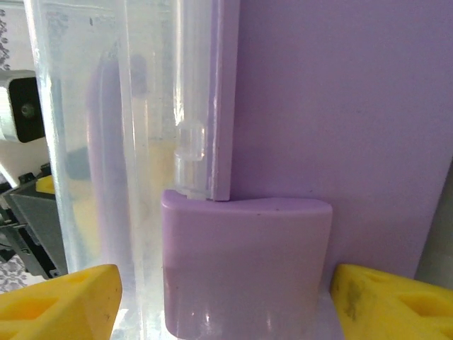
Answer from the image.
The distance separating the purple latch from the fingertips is 0.018m.
